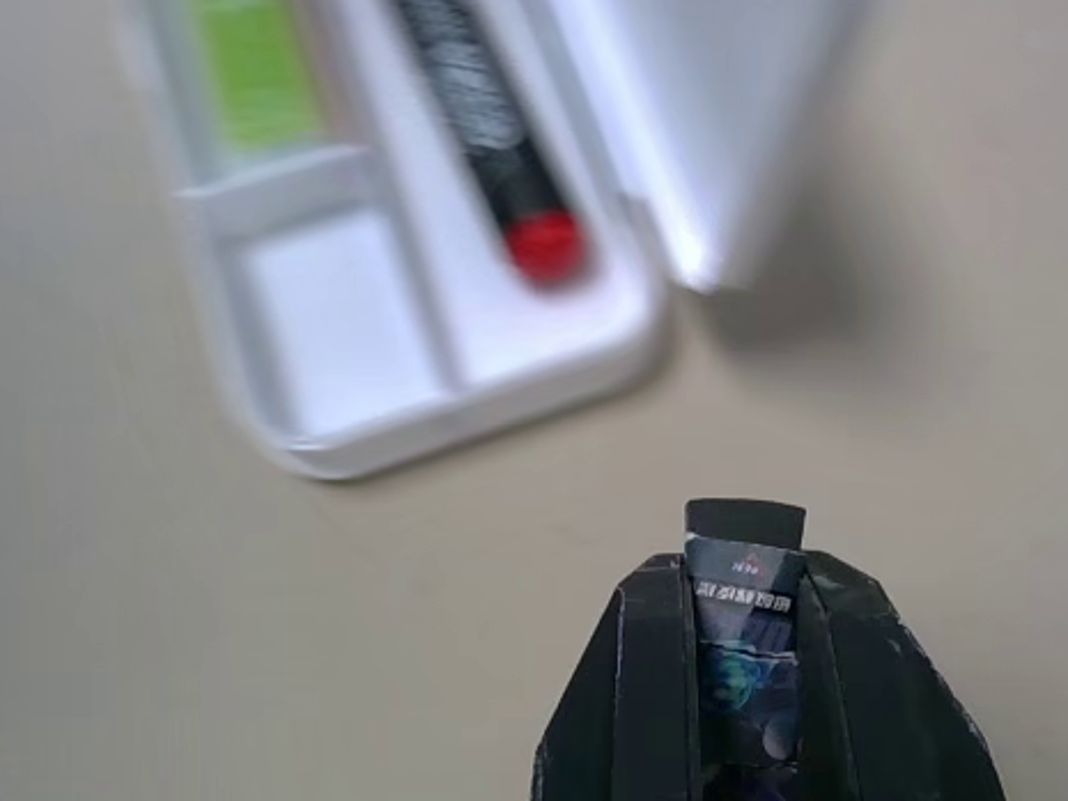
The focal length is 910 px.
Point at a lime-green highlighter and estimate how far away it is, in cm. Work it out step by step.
Pixel: (246, 24)
Edges: (207, 74), (306, 54)
Size in pixels = sqrt((306 - 207)**2 + (74 - 54)**2) = 101 px
True size ~ 2.2 cm
Depth = focal length * true size / size in pixels = 910 * 2.2 / 101 = 19.8 cm
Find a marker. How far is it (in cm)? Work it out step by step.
Pixel: (460, 65)
Edges: (459, 140), (521, 110)
Size in pixels = sqrt((521 - 459)**2 + (140 - 110)**2) = 69 px
True size ~ 1.5 cm
Depth = focal length * true size / size in pixels = 910 * 1.5 / 69 = 19.8 cm
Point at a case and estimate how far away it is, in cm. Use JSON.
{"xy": [377, 333], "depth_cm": 19.1}
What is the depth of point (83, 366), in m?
0.192
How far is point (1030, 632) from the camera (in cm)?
18.2
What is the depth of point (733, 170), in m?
0.159
